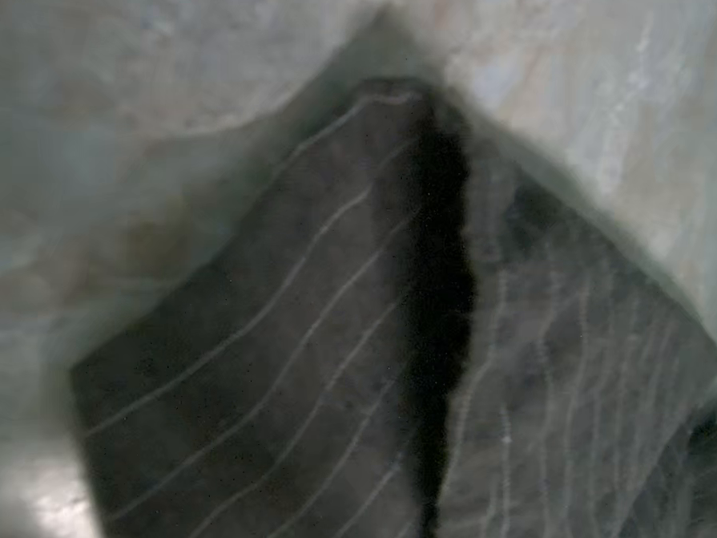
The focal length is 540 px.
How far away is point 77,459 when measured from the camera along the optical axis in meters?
0.07

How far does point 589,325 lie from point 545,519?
4.3 cm

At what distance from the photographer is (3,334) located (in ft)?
0.20

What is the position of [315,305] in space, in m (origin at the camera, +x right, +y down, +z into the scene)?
(-0.008, 0.006, 0.087)

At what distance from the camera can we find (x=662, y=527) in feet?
0.69

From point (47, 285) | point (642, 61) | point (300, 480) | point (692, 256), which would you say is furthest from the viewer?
point (692, 256)

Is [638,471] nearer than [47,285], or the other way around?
[47,285]

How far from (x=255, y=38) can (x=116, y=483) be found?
63 millimetres

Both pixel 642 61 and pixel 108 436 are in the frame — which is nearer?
pixel 108 436

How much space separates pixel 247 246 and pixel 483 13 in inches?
2.26

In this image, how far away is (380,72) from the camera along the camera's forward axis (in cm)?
9.2

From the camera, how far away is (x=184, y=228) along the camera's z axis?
2.97 inches

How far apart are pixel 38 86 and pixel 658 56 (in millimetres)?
138

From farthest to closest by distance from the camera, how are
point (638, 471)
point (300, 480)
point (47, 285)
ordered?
point (638, 471)
point (300, 480)
point (47, 285)

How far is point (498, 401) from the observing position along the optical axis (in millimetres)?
108

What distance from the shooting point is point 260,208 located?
8.0cm

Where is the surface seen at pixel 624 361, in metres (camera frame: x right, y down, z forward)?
(0.065, 0.023, 0.148)

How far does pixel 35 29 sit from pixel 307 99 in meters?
0.04

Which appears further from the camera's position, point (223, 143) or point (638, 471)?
point (638, 471)

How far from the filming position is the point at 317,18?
0.268 ft

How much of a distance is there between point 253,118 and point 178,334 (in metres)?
0.03

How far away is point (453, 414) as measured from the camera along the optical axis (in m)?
0.10

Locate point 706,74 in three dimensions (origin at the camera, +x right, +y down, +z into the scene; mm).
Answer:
(86, -44, 164)
